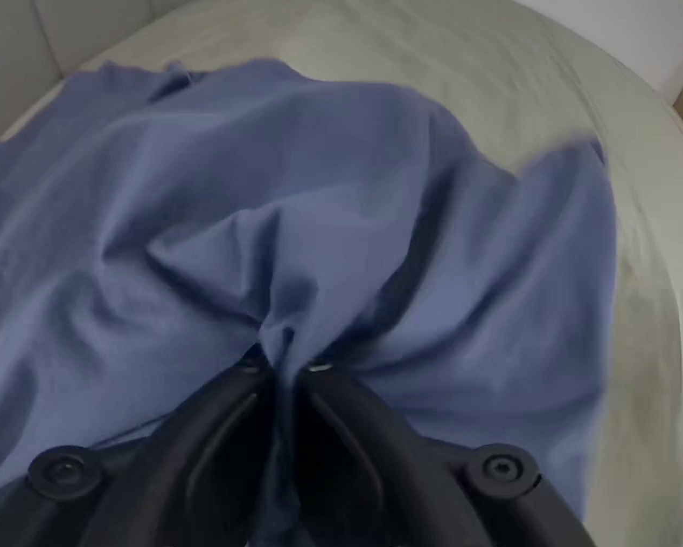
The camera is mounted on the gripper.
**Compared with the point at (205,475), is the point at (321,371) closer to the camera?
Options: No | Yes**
No

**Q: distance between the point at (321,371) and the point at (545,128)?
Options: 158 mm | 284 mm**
284 mm

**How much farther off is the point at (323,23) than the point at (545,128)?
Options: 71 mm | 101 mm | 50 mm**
50 mm

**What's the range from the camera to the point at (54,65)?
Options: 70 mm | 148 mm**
148 mm

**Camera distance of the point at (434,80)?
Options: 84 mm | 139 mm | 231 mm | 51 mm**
231 mm

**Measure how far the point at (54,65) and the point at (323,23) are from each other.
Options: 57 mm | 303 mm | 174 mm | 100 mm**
303 mm

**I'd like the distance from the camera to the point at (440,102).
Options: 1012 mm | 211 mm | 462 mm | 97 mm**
211 mm

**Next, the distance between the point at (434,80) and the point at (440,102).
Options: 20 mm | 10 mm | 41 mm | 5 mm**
41 mm

